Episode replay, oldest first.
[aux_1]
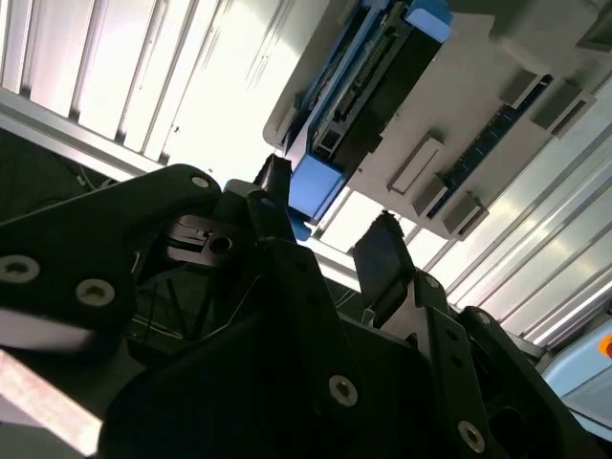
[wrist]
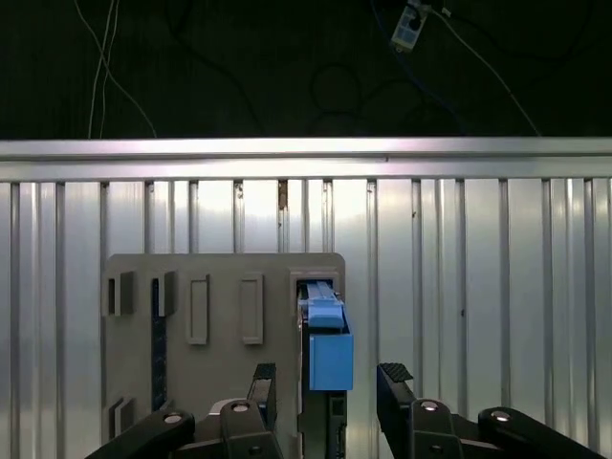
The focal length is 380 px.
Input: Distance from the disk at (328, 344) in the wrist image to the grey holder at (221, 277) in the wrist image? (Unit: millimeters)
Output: 171 mm
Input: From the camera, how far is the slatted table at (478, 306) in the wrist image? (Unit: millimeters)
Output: 338 mm
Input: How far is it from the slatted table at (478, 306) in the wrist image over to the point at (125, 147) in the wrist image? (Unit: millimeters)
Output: 345 mm
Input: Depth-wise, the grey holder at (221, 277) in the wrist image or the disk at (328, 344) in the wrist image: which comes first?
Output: the disk
